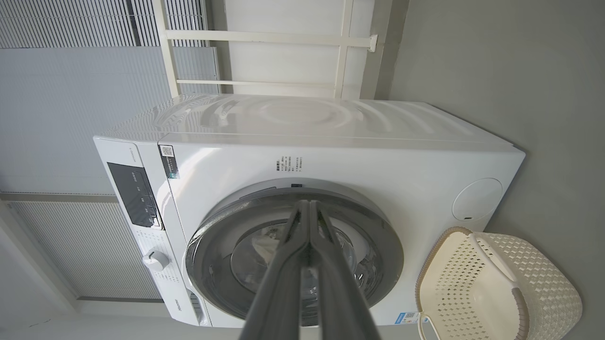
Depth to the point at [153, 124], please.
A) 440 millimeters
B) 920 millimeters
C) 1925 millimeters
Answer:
A
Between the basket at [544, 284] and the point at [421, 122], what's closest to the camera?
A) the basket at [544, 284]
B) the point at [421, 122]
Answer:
A
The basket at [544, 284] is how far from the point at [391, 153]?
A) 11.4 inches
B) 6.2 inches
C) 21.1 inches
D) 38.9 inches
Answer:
A
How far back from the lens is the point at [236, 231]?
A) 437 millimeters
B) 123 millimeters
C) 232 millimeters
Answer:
A
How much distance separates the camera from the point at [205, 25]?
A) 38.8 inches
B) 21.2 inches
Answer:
A
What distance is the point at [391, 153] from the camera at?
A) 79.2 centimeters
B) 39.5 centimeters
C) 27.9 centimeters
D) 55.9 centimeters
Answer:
B
